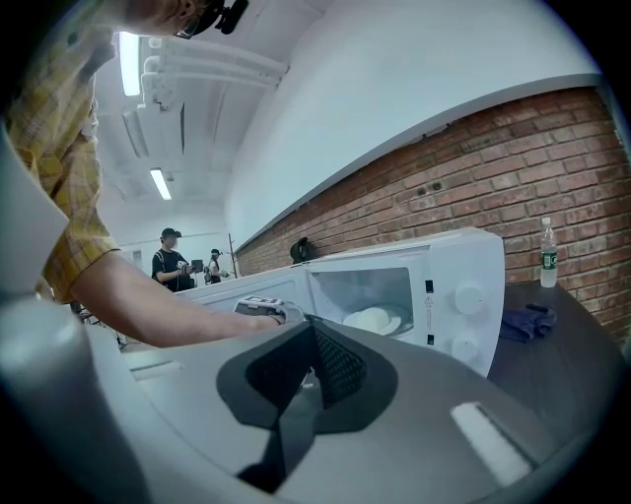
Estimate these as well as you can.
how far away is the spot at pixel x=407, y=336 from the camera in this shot 27.9 centimetres
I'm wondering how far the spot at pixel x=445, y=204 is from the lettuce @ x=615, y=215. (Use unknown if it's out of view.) unknown
